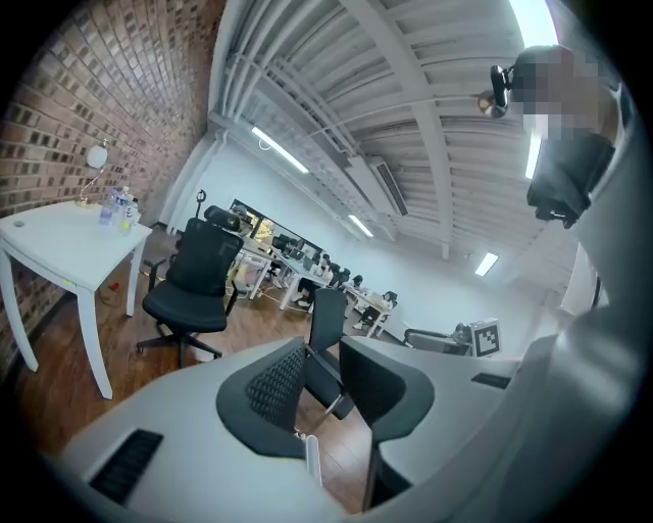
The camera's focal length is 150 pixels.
Question: What's the depth to the point at x=302, y=328?
(A) 9.35 metres
(B) 4.63 metres
(C) 2.30 metres
Answer: (C)

Question: Which object has the greater depth, the point at x=265, y=340 or the point at x=235, y=195?
(A) the point at x=235, y=195
(B) the point at x=265, y=340
Answer: (A)

Question: The point at x=207, y=338 or the point at x=294, y=181, which one's closer?
(A) the point at x=294, y=181
(B) the point at x=207, y=338
Answer: (B)

Question: What is the depth value of the point at x=432, y=231?
(A) 3.41 metres
(B) 14.18 metres
(C) 28.92 metres
(D) 6.95 metres
Answer: (A)

Question: I'd like the distance from the camera to the point at x=347, y=313.
(A) 3.98 metres
(B) 13.55 metres
(C) 24.99 metres
(D) 7.35 metres
Answer: (A)

